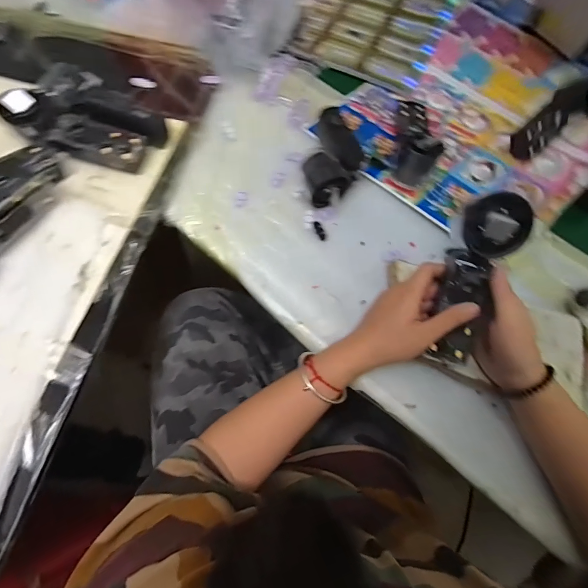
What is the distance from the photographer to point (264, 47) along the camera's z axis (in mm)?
544

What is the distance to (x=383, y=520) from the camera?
14.65 inches

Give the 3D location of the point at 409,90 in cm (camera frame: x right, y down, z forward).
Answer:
(19.4, -34.2, 59.4)

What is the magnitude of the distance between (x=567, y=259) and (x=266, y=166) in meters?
0.429

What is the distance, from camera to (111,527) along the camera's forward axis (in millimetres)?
271

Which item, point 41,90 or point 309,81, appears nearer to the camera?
point 41,90

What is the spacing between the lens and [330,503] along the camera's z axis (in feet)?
1.253

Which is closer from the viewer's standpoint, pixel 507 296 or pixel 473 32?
pixel 507 296

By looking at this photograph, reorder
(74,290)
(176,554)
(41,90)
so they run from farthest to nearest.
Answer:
(41,90), (74,290), (176,554)

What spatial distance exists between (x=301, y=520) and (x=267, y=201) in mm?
365

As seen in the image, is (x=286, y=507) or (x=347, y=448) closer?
(x=286, y=507)

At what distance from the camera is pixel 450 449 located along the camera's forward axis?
0.369 m

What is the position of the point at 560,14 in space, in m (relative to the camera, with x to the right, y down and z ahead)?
(0.462, -0.484, 0.612)

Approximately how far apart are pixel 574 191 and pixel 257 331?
1.628 feet

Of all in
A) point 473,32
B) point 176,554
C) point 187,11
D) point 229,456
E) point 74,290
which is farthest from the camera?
point 473,32

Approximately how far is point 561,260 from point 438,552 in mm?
407

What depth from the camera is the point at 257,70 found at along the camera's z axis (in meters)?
0.539

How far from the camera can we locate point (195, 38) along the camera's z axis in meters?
0.560

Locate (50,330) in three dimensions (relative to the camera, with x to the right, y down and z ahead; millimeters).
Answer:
(-253, 38, 367)

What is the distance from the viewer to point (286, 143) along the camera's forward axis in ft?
1.654

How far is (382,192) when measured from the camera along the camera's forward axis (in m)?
0.477

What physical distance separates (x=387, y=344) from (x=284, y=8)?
1.774 feet

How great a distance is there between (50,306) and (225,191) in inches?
9.65
